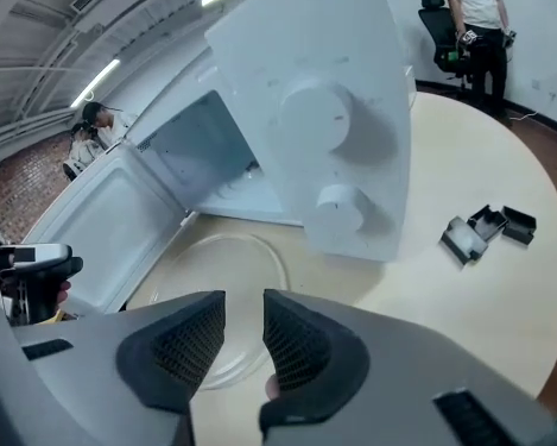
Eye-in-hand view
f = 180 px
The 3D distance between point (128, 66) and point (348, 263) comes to 179.0 inches.
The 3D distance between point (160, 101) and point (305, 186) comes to 7.8 inches.
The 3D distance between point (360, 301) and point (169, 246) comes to 16.2 inches.
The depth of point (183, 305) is 3.2 inches.
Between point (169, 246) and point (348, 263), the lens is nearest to point (348, 263).
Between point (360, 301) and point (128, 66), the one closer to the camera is point (360, 301).
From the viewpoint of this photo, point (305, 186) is 5.7 inches away.
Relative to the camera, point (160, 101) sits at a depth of 6.2 inches.
